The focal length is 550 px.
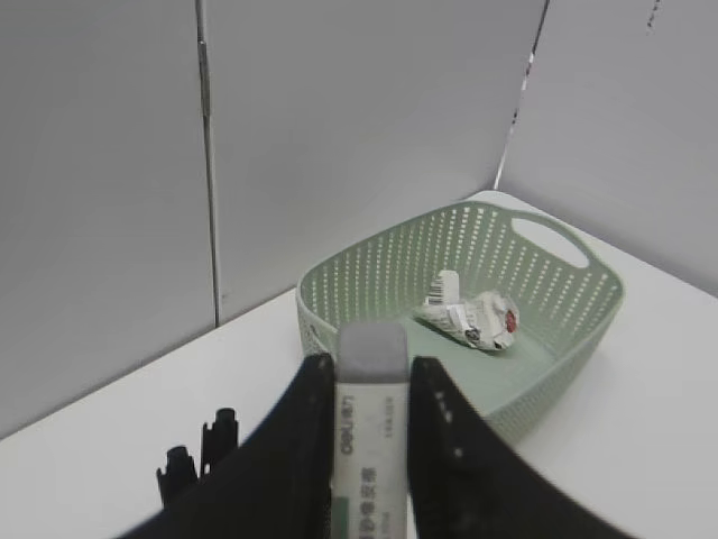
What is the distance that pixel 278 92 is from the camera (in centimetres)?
37.4

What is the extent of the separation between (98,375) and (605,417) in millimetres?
356

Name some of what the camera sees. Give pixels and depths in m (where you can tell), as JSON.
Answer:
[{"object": "white eraser", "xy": [371, 404]}, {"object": "crumpled waste paper", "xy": [471, 317], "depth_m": 0.427}]

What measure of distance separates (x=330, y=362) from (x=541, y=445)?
12.34 inches

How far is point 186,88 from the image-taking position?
1.060 ft

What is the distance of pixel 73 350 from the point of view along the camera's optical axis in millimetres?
350

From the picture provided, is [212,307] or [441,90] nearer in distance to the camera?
[212,307]

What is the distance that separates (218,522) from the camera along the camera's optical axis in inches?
2.49

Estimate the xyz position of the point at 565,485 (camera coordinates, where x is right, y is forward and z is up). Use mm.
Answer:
(132, 355, -150)

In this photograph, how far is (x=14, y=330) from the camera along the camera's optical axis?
0.314 m

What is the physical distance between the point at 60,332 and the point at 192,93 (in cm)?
16.5

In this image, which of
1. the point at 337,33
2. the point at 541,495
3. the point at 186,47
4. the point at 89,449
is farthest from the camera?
the point at 337,33

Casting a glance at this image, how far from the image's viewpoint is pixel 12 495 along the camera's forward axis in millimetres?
317

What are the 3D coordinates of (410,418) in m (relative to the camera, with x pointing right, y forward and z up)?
(0.010, 0.107, -0.033)

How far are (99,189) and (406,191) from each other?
315 millimetres

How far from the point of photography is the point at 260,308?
46.2cm

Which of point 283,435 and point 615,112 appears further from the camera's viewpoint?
point 615,112

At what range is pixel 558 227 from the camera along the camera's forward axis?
1.372ft
